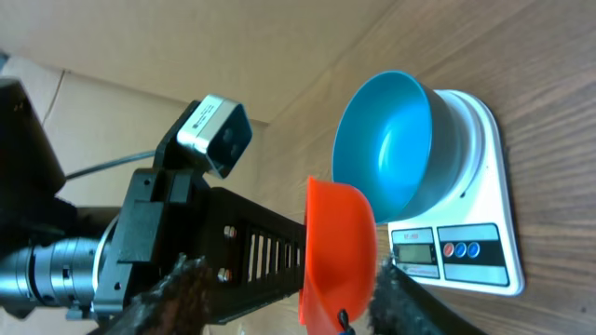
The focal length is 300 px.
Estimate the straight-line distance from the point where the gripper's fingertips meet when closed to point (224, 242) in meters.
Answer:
0.069

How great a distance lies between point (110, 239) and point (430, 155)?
0.773 feet

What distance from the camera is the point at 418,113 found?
34.8 cm

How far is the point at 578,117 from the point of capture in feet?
0.815

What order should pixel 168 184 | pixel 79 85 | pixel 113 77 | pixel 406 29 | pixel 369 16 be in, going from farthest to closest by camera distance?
pixel 79 85, pixel 113 77, pixel 369 16, pixel 406 29, pixel 168 184

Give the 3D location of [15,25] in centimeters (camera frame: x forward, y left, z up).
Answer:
(65.5, 61.0, 30.6)

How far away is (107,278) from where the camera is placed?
0.395 feet

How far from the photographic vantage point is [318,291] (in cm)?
10.3

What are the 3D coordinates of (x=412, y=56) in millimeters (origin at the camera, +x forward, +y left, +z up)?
(446, -173, 163)

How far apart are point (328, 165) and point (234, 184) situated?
552mm

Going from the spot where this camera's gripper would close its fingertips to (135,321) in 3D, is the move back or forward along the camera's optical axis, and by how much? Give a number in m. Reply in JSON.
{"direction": "back", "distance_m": 0.036}

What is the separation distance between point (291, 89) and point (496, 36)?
21.87 inches

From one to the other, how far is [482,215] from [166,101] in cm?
98.4

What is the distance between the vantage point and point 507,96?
0.304 m

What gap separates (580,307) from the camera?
22.8cm

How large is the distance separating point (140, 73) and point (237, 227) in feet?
2.629

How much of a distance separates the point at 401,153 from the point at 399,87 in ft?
0.271

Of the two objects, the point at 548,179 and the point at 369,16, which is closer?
the point at 548,179

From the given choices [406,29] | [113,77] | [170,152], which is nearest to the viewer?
[170,152]

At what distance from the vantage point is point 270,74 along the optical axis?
30.02 inches

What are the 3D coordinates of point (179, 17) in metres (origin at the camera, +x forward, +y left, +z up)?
(0.586, 0.227, 0.291)

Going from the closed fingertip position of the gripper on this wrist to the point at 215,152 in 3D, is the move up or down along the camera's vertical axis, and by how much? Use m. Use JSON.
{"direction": "up", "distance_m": 0.043}

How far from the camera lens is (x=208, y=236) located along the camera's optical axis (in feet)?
0.497

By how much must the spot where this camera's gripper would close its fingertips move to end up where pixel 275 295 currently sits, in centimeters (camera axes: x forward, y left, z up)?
(5.4, 1.0, -2.9)

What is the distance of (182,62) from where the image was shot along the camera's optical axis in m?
0.736

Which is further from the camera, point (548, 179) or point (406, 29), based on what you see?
point (406, 29)

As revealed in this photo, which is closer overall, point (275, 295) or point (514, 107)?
point (275, 295)
